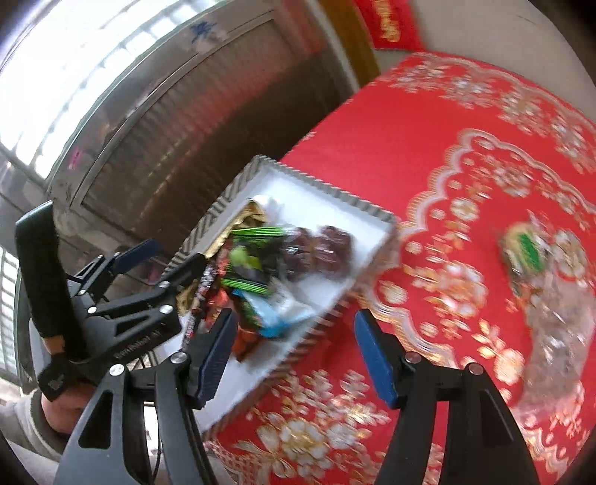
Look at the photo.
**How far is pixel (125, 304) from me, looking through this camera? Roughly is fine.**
12 centimetres

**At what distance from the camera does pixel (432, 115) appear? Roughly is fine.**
24 centimetres

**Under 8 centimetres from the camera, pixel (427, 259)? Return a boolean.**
False

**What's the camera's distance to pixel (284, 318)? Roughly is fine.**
19 centimetres

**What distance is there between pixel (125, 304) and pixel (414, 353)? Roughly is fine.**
16 centimetres

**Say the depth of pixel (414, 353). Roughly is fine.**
8 centimetres

